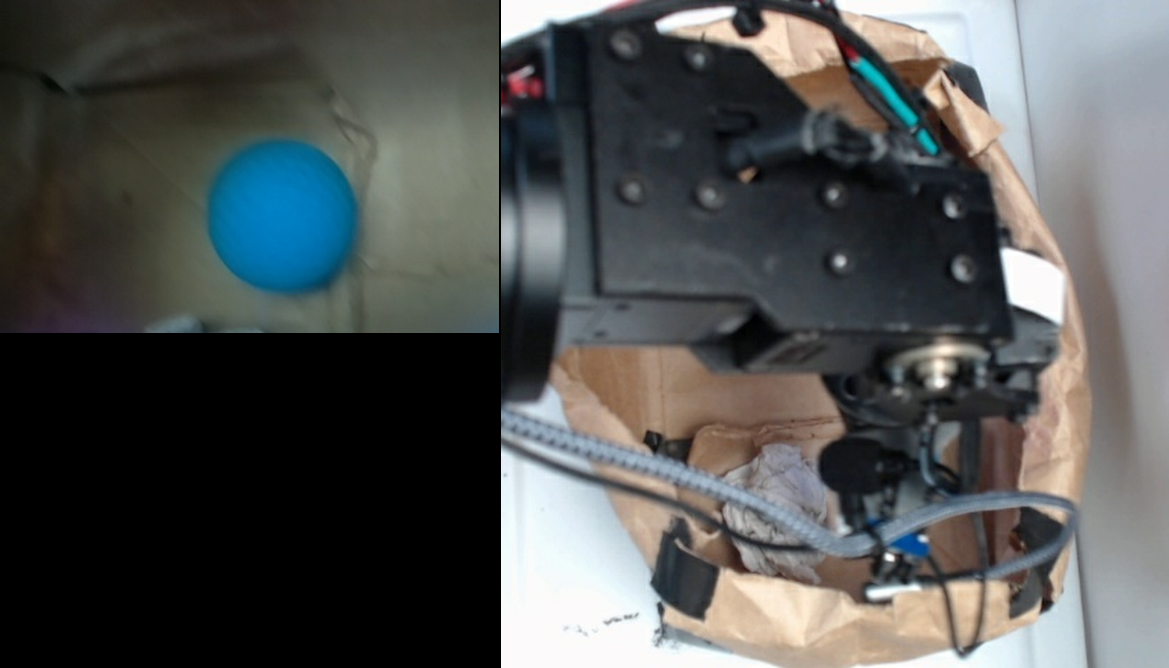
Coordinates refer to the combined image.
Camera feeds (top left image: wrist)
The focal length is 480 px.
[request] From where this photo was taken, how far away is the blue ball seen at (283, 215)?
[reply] ~12.2 centimetres
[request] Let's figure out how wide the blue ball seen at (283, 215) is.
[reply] ~4.0 centimetres
